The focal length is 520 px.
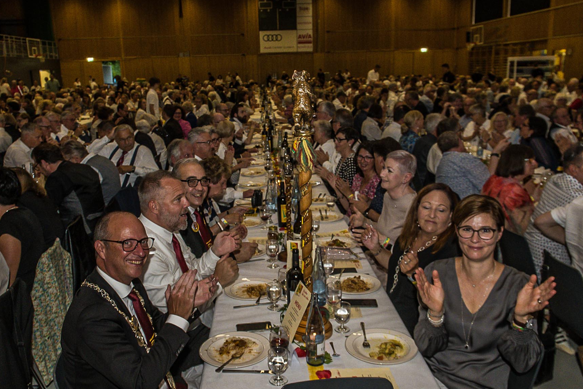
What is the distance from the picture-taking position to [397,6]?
2576cm

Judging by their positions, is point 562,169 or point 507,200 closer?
point 507,200

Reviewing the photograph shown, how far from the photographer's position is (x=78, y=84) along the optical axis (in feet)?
68.5

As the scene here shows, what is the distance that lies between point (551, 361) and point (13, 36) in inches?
1101

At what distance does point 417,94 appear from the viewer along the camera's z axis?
9.80 m

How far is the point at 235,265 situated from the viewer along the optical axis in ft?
9.78

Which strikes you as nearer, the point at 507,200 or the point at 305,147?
the point at 305,147

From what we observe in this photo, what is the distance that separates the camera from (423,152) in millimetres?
6652

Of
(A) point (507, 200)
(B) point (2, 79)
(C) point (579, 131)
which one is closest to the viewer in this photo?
(A) point (507, 200)

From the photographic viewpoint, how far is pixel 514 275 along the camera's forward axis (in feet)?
7.68

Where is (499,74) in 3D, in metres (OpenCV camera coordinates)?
(8.66, -5.00, 21.89)

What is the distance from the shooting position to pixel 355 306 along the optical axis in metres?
2.71

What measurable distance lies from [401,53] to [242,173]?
2155 centimetres

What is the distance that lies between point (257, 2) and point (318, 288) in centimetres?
2512

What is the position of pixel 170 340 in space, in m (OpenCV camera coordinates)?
(-0.48, 0.57, 2.04)

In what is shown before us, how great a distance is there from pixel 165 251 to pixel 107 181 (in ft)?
9.22

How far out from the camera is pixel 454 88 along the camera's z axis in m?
15.3

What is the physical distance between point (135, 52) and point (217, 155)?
2140 cm

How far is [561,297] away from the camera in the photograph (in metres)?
2.99

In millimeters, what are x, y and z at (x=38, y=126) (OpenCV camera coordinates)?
(-3448, -932, 7027)

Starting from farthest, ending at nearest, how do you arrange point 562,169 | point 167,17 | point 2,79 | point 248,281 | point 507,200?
point 167,17 → point 2,79 → point 562,169 → point 507,200 → point 248,281

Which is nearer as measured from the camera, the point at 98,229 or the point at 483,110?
the point at 98,229

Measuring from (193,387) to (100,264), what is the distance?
0.78 meters
